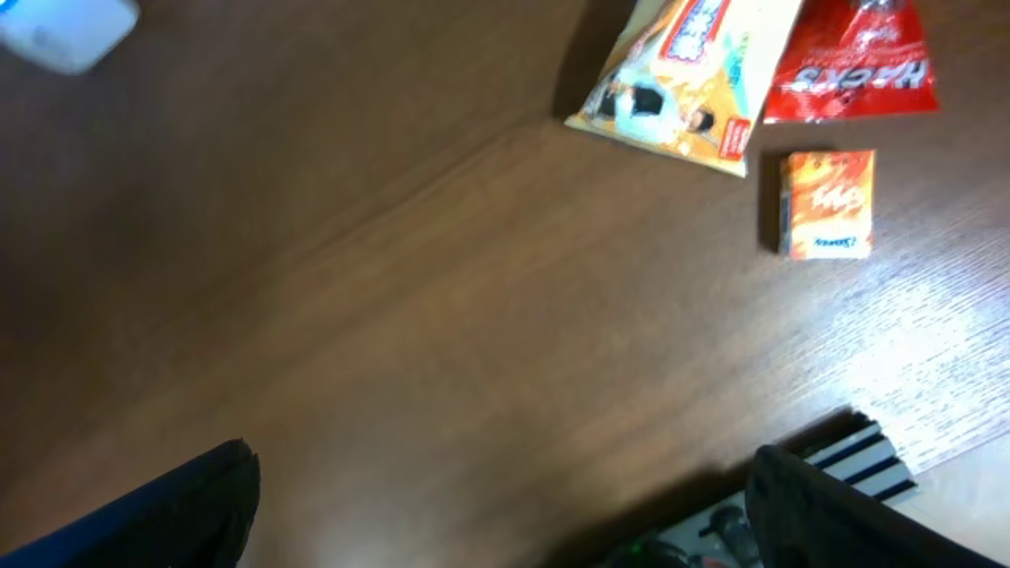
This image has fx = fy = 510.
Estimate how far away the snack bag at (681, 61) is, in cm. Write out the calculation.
Physical span ≈ 10.9 cm
Endpoints: (618, 41), (768, 90)
Span in pixels = √((768 − 618)² + (90 − 41)²) = 158 px
Depth = focal length × physical span ÷ span in pixels = 510 × 10.9 ÷ 158 = 35.2 cm
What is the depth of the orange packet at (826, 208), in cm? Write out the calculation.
Physical span ≈ 7.4 cm
Endpoints: (825, 257), (829, 151)
Span in pixels = √((829 − 825)² + (257 − 151)²) = 106 px
Depth = focal length × physical span ÷ span in pixels = 510 × 7.4 ÷ 106 = 35.6 cm
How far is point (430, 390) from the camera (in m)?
0.434
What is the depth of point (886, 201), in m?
0.372
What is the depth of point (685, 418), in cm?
40.4
